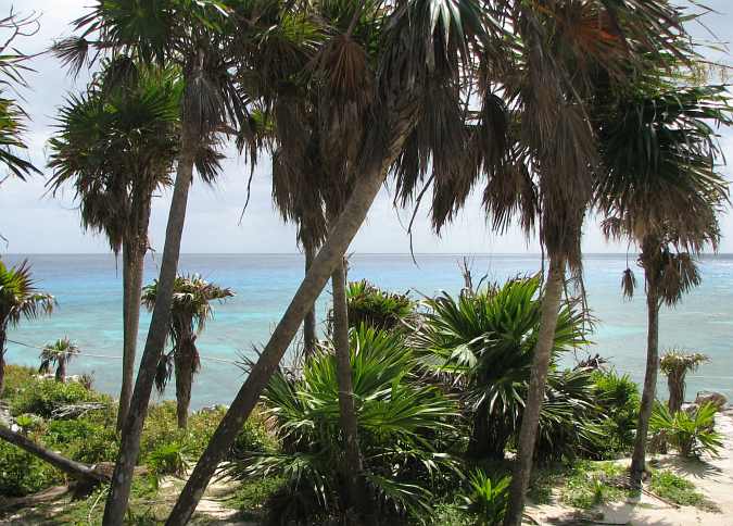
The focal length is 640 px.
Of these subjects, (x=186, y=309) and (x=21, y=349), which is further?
(x=21, y=349)

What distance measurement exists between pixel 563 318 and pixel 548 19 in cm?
480

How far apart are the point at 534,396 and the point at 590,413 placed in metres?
3.27

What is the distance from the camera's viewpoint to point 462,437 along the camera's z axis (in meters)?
9.43

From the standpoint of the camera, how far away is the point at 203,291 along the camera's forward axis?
13531 mm

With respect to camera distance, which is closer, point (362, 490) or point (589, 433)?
point (362, 490)

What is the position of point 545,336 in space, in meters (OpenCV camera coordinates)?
(2.02, 0.83, 7.17)

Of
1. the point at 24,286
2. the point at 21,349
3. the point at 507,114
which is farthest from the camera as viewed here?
the point at 21,349

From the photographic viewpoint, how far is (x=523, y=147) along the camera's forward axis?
6.77m

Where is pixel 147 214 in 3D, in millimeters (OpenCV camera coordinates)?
(-3761, -828, 10914)

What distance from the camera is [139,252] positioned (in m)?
10.9

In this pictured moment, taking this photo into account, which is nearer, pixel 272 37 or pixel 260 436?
pixel 272 37

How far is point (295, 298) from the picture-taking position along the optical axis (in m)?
5.58

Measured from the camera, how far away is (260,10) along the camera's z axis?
6312mm

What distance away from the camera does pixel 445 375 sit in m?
9.54

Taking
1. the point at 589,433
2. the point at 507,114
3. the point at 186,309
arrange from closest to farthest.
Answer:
1. the point at 507,114
2. the point at 589,433
3. the point at 186,309

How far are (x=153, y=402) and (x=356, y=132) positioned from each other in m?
16.5

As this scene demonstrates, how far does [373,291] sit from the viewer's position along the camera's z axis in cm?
1398

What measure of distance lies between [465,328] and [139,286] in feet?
18.5

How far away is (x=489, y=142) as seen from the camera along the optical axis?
7008 millimetres

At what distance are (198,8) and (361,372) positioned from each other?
14.8 ft

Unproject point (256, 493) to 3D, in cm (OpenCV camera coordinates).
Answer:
(-140, 294, 812)

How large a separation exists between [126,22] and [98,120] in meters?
3.32
